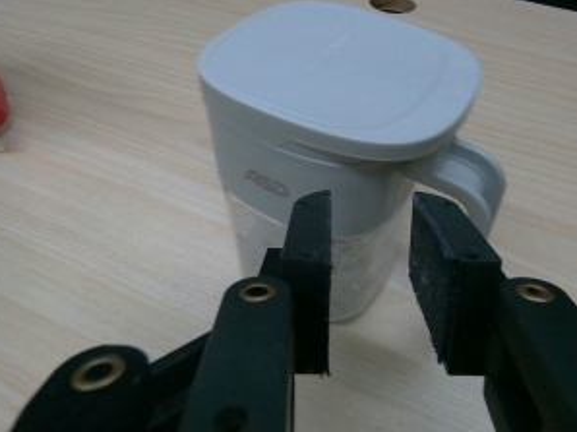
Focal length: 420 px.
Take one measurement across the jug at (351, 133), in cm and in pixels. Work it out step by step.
Physical size: about 13.1 cm
Edge pixels: (324, 3), (384, 288)
Size in pixels = sqrt((384 - 324)^2 + (288 - 3)^2) = 291 px
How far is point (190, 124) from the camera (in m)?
0.292
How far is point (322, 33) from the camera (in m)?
0.151
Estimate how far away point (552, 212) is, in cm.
25.5
